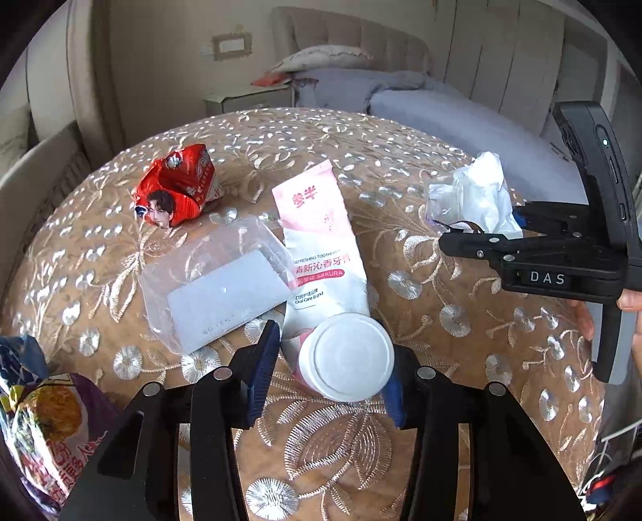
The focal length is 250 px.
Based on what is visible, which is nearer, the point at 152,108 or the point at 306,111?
the point at 306,111

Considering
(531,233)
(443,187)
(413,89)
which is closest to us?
(443,187)

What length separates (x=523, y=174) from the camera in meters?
0.57

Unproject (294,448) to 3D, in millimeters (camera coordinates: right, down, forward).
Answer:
(-13, 85, 94)

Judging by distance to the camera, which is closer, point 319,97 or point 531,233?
point 531,233

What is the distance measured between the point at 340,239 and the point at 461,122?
3.224 ft

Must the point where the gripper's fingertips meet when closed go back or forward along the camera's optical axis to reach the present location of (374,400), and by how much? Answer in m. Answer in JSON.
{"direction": "back", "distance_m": 0.020}

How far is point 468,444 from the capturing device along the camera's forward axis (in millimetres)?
91

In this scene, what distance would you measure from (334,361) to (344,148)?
0.949 feet

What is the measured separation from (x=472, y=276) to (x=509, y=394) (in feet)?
0.43

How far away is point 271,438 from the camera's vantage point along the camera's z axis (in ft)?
0.31

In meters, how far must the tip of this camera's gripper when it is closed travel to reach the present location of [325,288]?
0.02

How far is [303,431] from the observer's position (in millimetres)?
100

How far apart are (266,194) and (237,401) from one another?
7.43 inches

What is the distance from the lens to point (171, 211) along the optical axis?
0.17m

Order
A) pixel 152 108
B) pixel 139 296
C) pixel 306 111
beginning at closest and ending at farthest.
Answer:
pixel 139 296, pixel 306 111, pixel 152 108

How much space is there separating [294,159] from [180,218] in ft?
0.50

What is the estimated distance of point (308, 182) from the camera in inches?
6.12

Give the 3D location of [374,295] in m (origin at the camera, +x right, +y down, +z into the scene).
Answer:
(0.033, 0.017, 0.153)

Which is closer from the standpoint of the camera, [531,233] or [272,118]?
[531,233]

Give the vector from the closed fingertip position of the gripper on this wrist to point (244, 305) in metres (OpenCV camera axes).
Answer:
(-0.046, -0.012, 0.010)

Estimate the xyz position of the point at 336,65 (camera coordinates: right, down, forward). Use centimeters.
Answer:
(8.0, -121.6, 110.3)

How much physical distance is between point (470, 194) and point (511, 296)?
92mm

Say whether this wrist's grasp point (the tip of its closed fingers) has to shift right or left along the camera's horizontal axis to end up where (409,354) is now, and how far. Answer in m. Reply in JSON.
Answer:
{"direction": "right", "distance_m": 0.036}

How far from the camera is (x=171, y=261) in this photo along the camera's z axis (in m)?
0.16

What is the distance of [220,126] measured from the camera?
0.36m

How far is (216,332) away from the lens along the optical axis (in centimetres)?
12.7
